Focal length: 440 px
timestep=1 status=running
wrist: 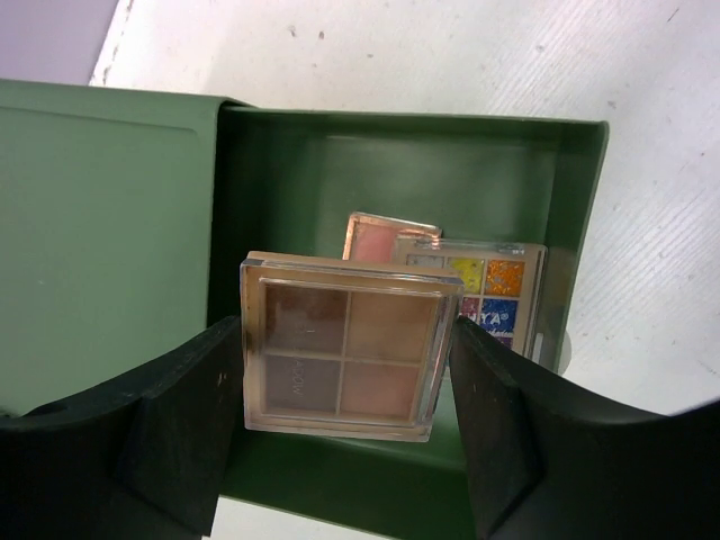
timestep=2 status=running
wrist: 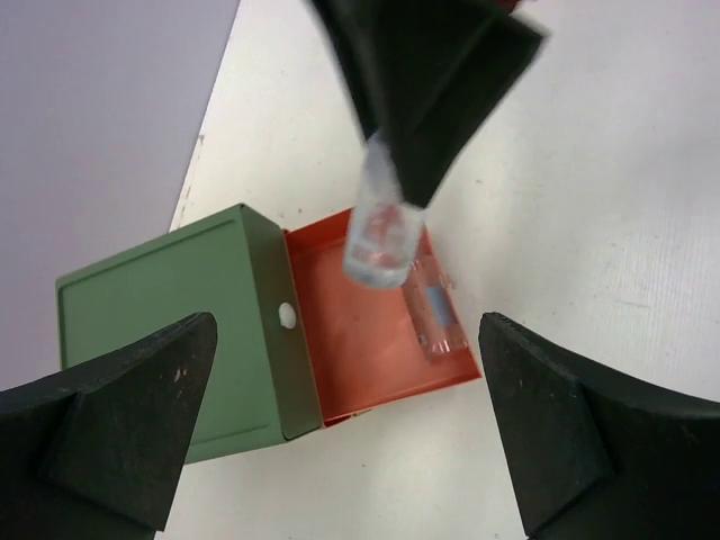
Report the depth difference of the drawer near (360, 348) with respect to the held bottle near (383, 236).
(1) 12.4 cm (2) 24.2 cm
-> (2) 24.2 cm
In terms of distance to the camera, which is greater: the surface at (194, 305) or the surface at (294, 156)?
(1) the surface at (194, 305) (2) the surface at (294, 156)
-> (2) the surface at (294, 156)
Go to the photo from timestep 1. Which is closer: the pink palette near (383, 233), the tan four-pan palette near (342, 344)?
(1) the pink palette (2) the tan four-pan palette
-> (2) the tan four-pan palette
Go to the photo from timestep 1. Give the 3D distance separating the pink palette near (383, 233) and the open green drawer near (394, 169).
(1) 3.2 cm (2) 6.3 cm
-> (1) 3.2 cm
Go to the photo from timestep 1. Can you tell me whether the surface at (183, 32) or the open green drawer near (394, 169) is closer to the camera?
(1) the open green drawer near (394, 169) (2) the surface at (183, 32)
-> (1) the open green drawer near (394, 169)
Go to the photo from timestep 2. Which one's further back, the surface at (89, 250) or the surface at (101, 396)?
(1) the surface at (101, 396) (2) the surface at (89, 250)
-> (2) the surface at (89, 250)
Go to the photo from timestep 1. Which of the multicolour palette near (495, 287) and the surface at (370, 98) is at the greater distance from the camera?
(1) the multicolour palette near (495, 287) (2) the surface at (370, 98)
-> (2) the surface at (370, 98)
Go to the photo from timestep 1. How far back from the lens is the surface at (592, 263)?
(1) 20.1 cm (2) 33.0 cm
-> (2) 33.0 cm
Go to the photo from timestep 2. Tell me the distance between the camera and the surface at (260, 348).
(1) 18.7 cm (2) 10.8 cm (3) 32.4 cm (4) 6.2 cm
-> (3) 32.4 cm
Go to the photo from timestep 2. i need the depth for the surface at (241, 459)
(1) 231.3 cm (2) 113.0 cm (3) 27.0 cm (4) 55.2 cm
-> (4) 55.2 cm
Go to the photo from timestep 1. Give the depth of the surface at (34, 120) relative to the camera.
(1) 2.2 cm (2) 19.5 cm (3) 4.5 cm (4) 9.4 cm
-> (2) 19.5 cm
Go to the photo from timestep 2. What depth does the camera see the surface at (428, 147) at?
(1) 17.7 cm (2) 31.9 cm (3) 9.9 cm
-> (1) 17.7 cm
